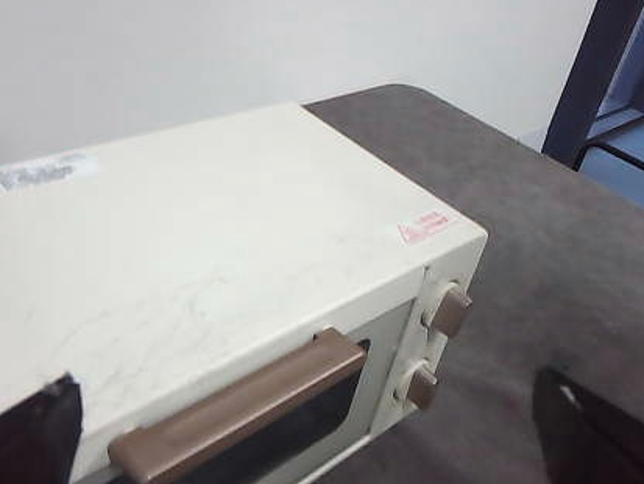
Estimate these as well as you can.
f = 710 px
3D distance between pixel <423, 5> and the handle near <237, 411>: 912 millimeters.
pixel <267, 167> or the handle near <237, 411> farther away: Pixel <267, 167>.
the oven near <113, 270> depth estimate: 373 millimeters.
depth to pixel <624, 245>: 898 millimeters.
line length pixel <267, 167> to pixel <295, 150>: 35 millimeters.
